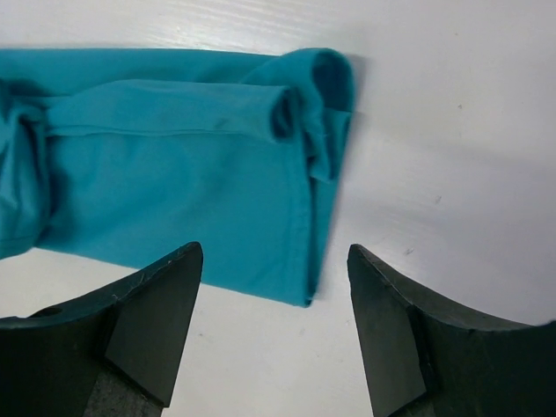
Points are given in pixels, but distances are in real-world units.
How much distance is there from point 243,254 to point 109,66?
0.174 metres

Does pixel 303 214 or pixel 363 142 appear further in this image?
pixel 303 214

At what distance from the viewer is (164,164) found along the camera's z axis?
268 mm

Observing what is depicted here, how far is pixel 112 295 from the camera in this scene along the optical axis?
9.0 cm

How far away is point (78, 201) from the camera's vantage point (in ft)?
1.020

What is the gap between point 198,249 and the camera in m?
0.146

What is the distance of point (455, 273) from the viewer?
23.2cm

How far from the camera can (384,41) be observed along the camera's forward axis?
20.2 cm

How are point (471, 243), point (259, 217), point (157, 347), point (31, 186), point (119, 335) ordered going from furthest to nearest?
point (31, 186), point (259, 217), point (471, 243), point (157, 347), point (119, 335)

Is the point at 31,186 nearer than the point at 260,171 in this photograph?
No

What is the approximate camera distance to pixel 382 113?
8.47 inches

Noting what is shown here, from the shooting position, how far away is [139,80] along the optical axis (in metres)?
0.245

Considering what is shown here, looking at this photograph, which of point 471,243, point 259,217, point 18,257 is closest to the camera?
point 471,243

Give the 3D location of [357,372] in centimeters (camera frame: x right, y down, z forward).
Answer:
(6.5, 13.5, 28.2)

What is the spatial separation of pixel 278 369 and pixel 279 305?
0.068m

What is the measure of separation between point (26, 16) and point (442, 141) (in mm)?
321

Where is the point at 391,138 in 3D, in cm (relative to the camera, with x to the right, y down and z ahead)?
(7.1, -4.4, 21.8)

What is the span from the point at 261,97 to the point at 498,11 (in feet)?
0.446

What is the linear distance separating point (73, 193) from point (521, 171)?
34.4 centimetres

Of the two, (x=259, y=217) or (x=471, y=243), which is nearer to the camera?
(x=471, y=243)

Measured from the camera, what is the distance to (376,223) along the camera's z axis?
0.238 m

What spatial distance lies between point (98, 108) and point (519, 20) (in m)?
0.273

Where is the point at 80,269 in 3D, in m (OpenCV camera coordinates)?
(-0.196, 0.061, 0.344)
